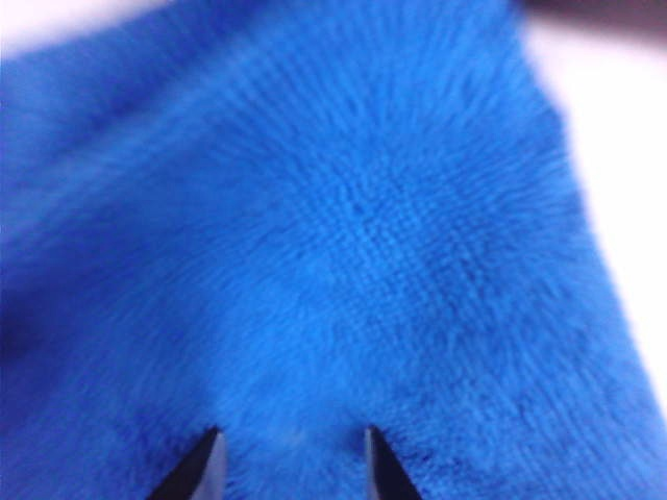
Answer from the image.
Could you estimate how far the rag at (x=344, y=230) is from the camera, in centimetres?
The rag at (x=344, y=230) sits about 11.6 centimetres away.

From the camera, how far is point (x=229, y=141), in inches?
I'd estimate 4.3 inches.

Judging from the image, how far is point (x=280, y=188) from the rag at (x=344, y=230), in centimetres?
Around 1.8 centimetres.

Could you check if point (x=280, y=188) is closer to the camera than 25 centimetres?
Yes.

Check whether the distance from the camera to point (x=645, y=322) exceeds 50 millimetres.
Yes.

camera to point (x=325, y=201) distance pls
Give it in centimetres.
Roughly 11.4 centimetres.

